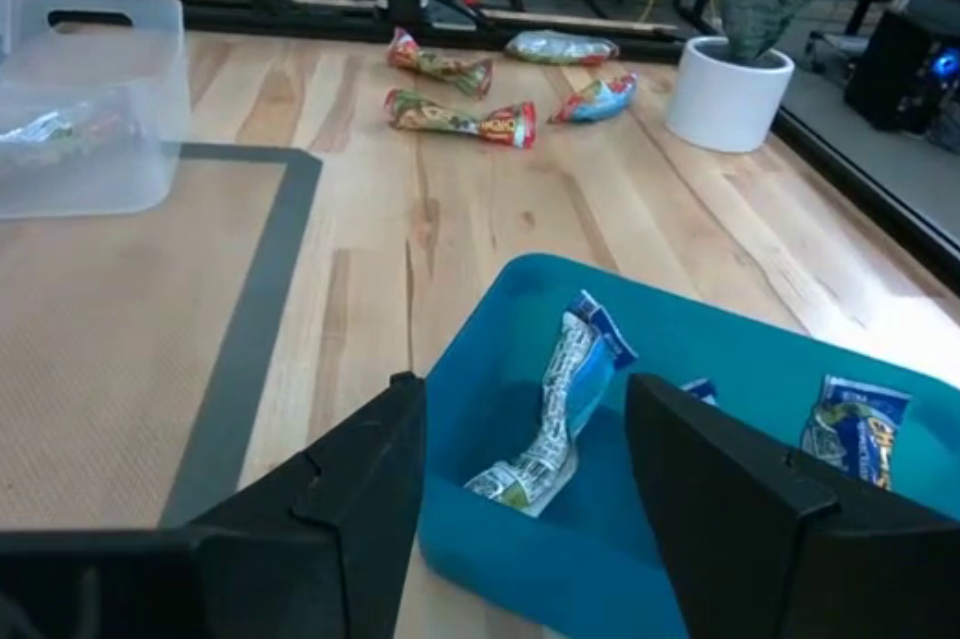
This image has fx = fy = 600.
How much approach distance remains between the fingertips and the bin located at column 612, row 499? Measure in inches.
4.2 in
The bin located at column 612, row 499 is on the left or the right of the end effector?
right
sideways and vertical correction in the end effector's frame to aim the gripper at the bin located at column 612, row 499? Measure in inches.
right: 1.7 in, down: 4.2 in
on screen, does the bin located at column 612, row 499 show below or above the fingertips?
below
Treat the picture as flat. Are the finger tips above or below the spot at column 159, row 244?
below
